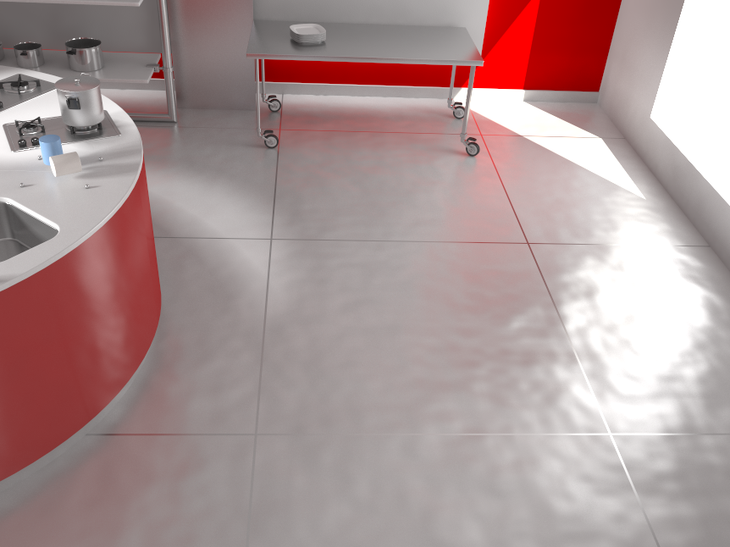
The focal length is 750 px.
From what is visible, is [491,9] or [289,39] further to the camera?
[491,9]

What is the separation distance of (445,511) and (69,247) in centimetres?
167

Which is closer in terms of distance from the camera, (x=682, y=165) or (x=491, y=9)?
(x=682, y=165)

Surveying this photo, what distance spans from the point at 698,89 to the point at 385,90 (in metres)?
2.32

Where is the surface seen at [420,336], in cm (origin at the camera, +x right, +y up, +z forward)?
(27, -31, 367)

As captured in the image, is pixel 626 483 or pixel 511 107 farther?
pixel 511 107

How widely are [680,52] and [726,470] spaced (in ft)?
10.2

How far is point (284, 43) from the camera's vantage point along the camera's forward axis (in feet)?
16.5

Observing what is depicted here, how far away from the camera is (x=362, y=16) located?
18.0 feet

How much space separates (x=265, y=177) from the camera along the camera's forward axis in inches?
193

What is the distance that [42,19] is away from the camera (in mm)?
5375

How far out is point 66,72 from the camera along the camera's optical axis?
5.12 meters

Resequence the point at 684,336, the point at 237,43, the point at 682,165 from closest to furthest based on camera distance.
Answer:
the point at 684,336, the point at 682,165, the point at 237,43

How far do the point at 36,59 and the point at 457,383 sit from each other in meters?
3.74

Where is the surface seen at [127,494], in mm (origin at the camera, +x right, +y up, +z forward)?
(-893, -833, 2798)

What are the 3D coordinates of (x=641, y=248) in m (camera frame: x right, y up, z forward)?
(1.63, 0.15, 4.46)

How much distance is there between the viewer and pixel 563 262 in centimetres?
428

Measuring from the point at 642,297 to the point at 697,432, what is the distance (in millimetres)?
974

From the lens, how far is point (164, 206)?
14.9 ft

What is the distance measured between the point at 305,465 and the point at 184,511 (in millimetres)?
496

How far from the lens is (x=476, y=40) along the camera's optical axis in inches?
223

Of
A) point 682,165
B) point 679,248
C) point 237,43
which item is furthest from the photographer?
point 237,43

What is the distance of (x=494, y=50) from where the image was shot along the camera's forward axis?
6.01 m
